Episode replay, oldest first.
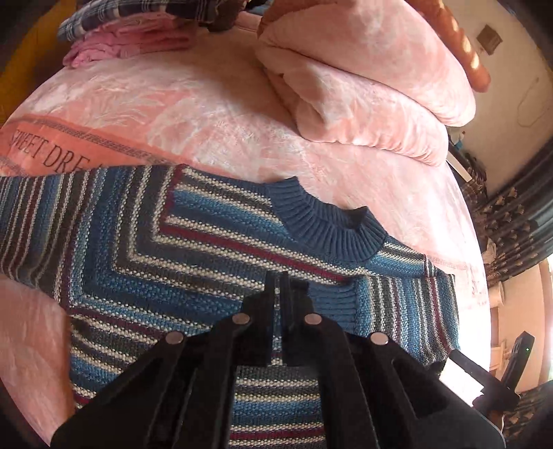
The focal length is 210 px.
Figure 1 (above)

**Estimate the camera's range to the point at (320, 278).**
About 0.236 m from the camera.

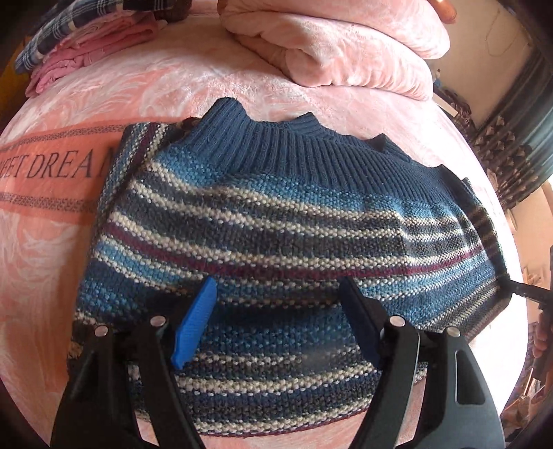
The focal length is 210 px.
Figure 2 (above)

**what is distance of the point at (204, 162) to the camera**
Looks like 0.148 m.

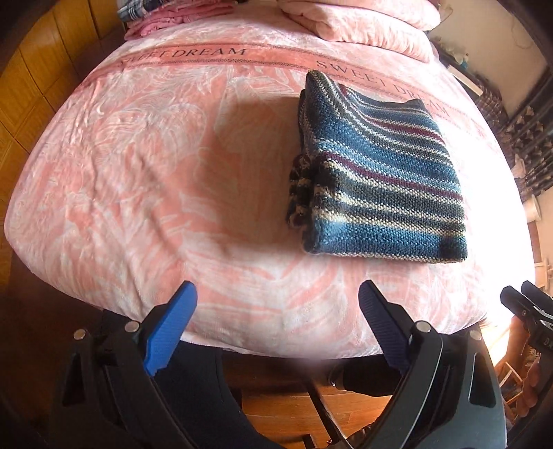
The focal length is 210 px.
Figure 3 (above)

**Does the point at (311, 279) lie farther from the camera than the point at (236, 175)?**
Nope.

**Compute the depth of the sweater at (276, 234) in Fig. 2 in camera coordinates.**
Around 0.140 m.

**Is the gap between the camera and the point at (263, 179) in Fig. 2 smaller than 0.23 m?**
Yep.

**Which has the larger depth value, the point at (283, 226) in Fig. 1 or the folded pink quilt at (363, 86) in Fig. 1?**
The folded pink quilt at (363, 86) in Fig. 1 is farther.

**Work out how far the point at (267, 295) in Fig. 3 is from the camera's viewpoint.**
The point at (267, 295) in Fig. 3 sits about 0.208 m away.

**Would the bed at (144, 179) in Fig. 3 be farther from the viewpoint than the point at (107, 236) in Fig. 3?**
Yep.

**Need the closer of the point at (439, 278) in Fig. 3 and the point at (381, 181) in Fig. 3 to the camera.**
The closer one is the point at (381, 181) in Fig. 3.

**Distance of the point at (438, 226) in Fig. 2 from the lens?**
Depth: 0.188 m.

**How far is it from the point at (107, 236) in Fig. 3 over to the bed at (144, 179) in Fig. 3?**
It's about 0.096 m.

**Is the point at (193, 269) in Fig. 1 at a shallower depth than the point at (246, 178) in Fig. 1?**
Yep.

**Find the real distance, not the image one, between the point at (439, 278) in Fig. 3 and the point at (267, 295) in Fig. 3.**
0.249 m or so.

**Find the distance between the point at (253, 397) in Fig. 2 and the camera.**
I'd estimate 0.086 m.

